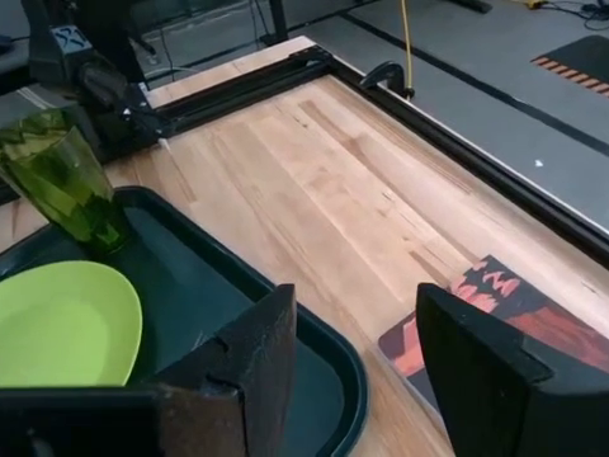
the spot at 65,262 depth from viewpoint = 0.473 m
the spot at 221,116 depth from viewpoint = 0.684 m
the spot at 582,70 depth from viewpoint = 2.159 m
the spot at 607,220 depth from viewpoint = 1.476 m
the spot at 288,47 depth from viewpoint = 0.812 m
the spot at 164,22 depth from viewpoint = 3.160 m
